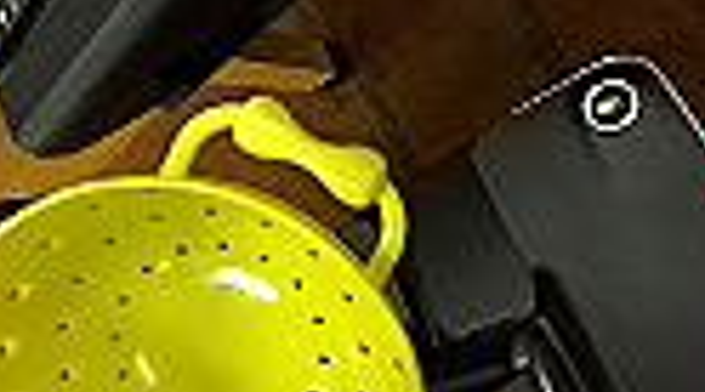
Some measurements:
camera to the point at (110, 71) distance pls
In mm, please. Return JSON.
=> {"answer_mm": 267}
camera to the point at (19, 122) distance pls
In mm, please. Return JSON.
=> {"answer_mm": 310}
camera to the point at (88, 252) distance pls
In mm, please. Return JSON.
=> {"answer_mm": 153}
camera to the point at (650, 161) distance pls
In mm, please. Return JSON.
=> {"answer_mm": 535}
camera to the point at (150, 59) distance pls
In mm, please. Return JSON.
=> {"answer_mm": 270}
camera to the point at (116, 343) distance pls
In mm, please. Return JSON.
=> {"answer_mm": 160}
